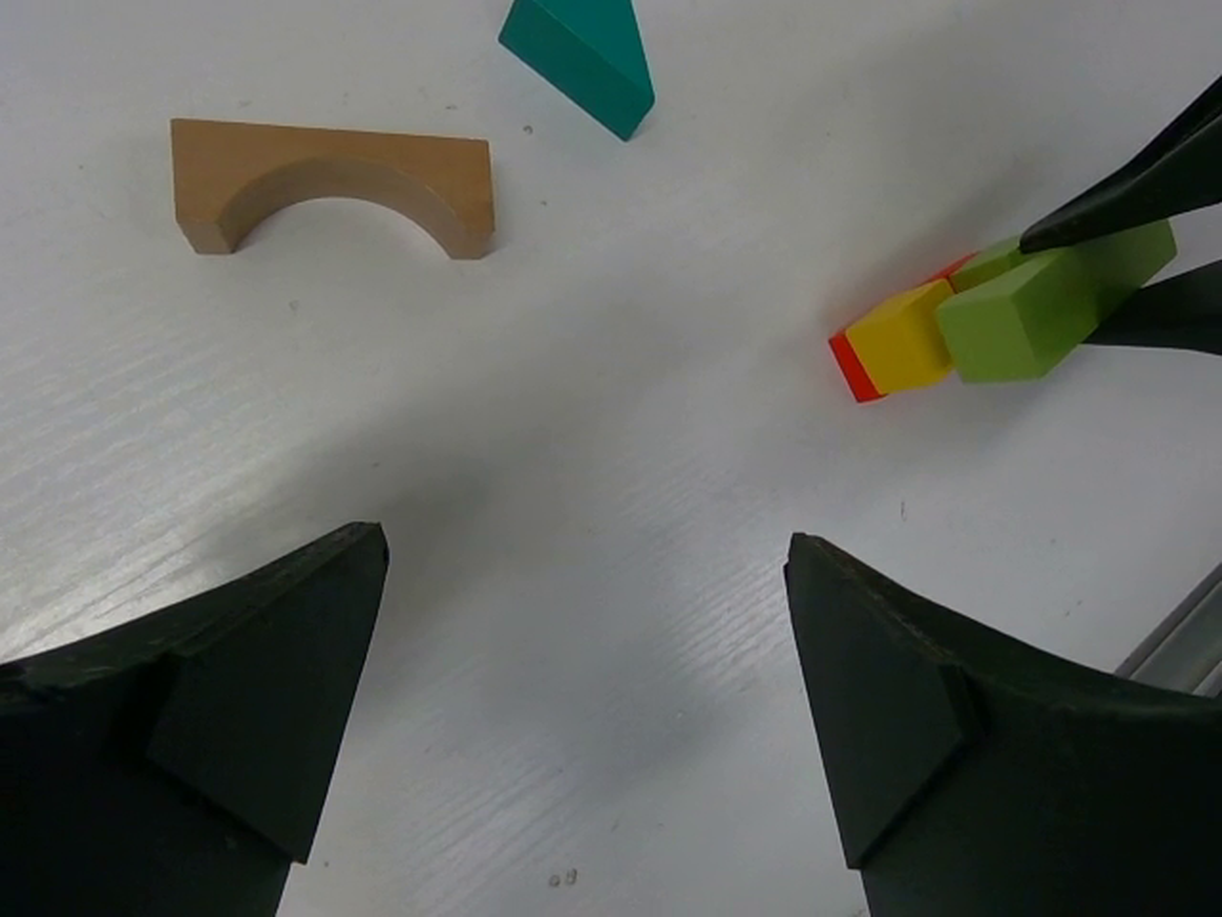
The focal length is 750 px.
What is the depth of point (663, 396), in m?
0.236
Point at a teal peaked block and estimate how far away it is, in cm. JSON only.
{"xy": [579, 42], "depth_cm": 20.9}
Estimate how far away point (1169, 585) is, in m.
0.310
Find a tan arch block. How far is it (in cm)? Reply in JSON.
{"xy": [239, 172], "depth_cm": 17.6}
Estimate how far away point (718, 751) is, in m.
0.236
